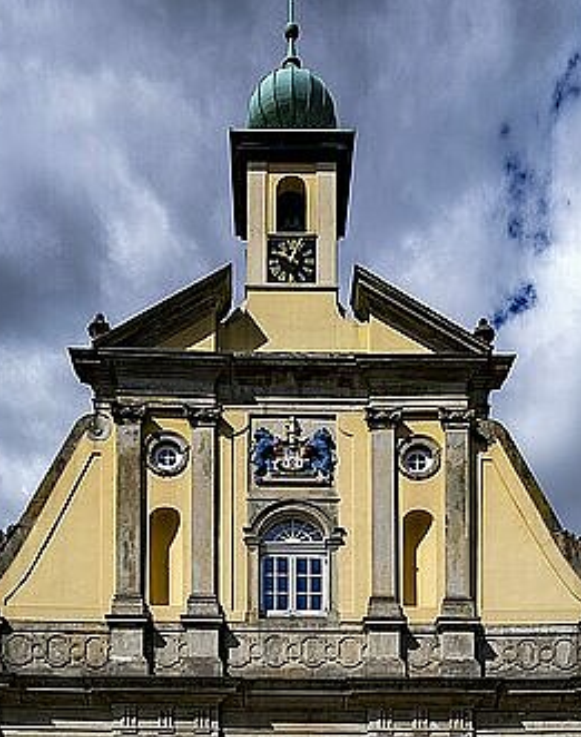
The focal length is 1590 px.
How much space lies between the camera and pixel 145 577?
30462 mm

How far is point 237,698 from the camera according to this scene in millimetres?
29791

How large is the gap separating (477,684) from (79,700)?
295 inches

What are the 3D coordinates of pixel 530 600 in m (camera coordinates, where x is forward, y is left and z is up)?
(30.65, -4.65, -4.47)

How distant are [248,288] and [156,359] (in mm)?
2609

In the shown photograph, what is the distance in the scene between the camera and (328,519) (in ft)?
101

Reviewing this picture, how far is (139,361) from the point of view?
31.1m

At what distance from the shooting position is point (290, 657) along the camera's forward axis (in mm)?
30099

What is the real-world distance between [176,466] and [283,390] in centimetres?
258

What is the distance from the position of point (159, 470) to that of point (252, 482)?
1.85m

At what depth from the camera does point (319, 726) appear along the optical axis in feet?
97.7

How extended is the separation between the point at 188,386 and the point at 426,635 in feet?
22.0

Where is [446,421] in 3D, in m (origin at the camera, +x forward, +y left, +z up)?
(31.26, -3.05, -1.05)

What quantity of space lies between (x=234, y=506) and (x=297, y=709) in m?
4.09

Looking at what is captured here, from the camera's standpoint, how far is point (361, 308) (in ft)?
105

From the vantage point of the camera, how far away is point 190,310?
31.5 meters

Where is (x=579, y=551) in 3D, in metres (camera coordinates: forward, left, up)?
(30.86, -5.62, -3.54)

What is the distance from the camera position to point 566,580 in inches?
1211
